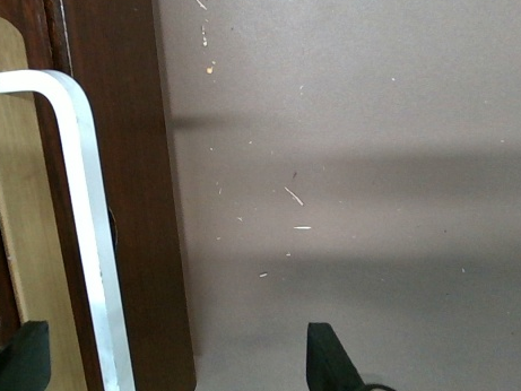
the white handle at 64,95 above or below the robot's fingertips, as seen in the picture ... above
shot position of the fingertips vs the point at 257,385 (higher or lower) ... higher
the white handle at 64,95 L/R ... left
